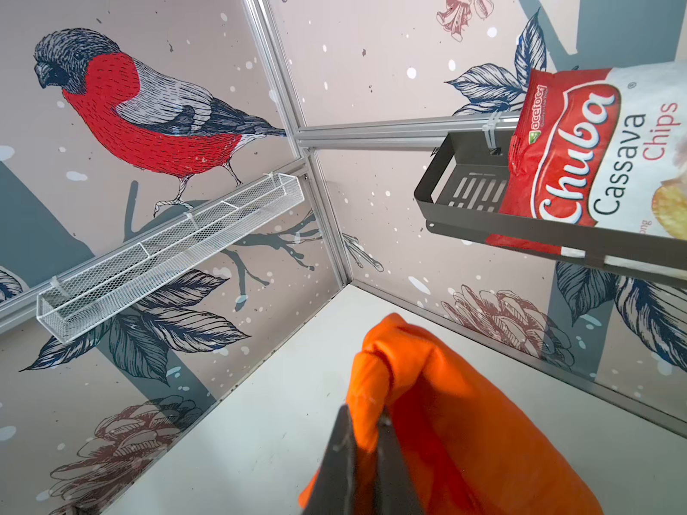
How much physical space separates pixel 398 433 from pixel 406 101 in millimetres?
500

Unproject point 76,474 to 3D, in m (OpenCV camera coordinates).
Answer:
(-0.499, 0.381, 0.585)

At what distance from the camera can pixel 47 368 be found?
525 millimetres

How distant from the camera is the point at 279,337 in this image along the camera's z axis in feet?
2.73

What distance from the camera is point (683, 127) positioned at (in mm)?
208

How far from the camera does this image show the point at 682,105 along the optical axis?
20.6 cm

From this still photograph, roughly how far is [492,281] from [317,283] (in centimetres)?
49.7

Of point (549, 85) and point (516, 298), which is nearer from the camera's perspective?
point (549, 85)

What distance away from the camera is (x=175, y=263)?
0.53 metres

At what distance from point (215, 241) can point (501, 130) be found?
1.658ft

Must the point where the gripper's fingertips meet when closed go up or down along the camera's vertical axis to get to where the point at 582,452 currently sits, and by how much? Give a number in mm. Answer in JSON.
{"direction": "down", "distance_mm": 223}

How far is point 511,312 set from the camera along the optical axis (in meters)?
0.56

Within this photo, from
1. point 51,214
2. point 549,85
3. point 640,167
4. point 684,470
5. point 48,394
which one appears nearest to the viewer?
point 640,167

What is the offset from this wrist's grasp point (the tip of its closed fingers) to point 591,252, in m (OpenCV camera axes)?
(0.230, -0.053, 0.163)

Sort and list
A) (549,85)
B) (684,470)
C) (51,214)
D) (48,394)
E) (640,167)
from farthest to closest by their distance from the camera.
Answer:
(48,394)
(51,214)
(684,470)
(549,85)
(640,167)

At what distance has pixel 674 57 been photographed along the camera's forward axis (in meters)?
0.26

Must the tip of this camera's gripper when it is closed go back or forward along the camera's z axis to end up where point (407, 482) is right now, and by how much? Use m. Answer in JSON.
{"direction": "back", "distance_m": 0.032}

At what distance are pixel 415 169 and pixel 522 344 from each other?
399 mm

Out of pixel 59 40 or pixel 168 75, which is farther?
pixel 168 75

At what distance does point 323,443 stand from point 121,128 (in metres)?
0.62

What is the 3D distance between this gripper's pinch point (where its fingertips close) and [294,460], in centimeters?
53.3

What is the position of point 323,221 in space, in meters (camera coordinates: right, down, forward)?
(-0.051, -0.094, 0.812)

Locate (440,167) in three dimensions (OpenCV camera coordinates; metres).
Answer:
(0.140, -0.120, 0.402)

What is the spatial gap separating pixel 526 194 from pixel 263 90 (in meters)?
0.58

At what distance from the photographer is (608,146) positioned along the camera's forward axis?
24.8cm

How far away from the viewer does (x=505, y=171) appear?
38.0 centimetres

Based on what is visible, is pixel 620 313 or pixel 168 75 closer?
pixel 620 313
